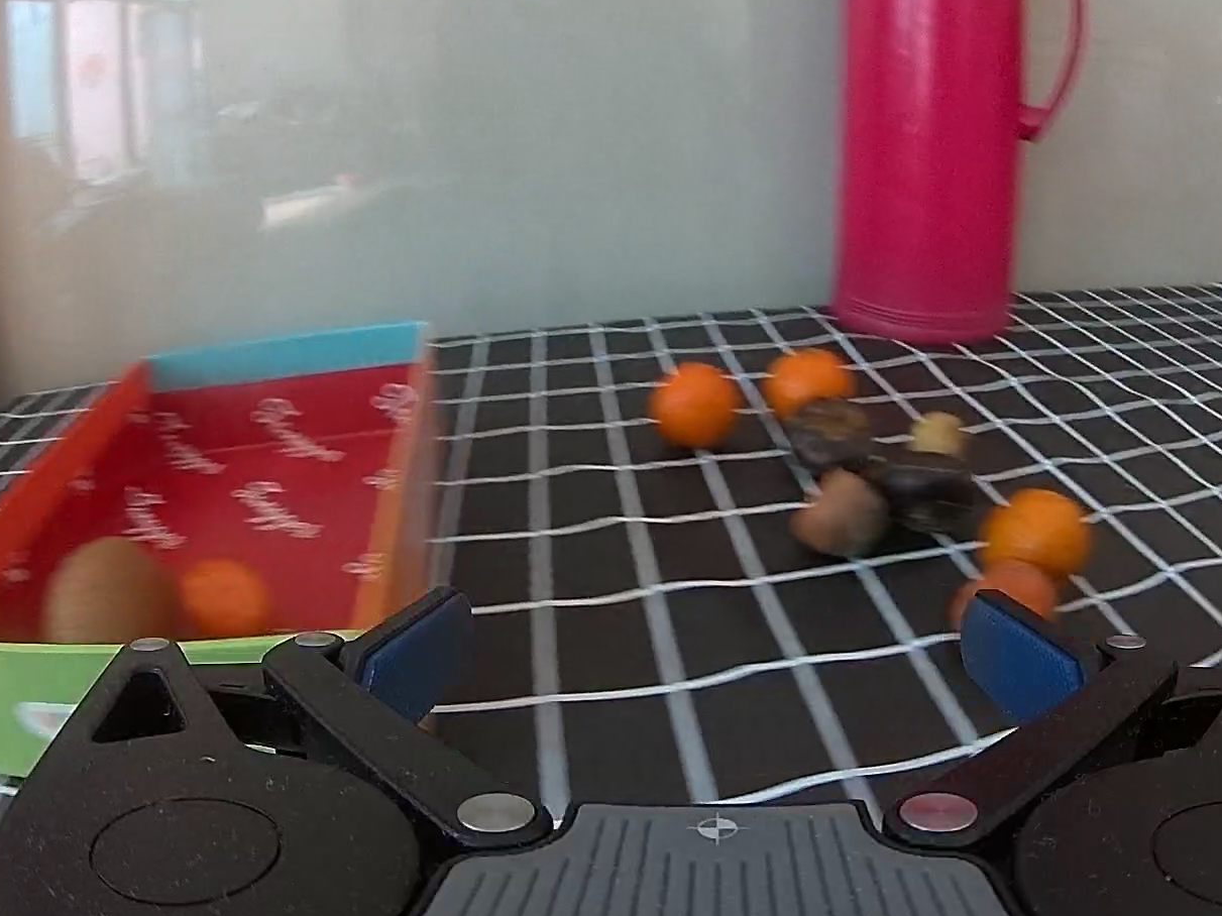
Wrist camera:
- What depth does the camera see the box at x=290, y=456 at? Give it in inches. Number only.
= 13
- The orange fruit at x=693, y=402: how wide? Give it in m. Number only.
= 0.04
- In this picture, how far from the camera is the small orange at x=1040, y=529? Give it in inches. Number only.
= 9
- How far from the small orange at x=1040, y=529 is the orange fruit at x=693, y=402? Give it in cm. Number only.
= 17
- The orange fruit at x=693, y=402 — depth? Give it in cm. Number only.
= 34
